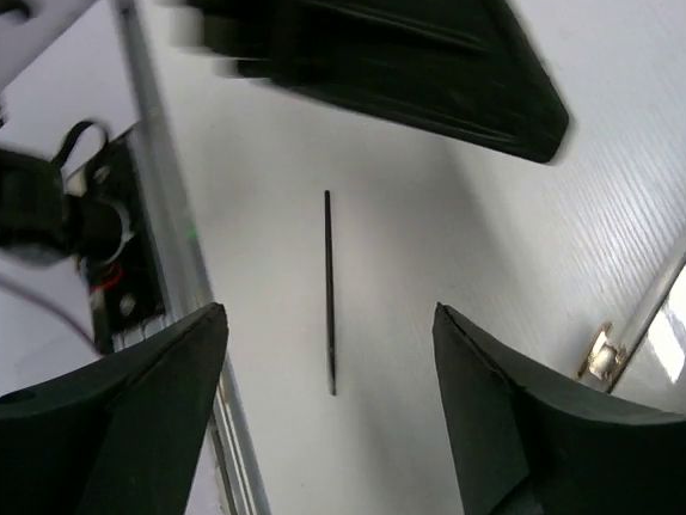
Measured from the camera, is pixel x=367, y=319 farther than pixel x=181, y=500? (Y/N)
Y.
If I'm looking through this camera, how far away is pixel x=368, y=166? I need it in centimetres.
38 cm.
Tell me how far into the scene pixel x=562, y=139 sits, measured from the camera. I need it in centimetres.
14 cm.
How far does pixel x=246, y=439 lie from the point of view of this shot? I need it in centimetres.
40 cm.
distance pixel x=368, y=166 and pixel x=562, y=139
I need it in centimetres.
25 cm.
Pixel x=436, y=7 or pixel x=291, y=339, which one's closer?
Pixel x=436, y=7.
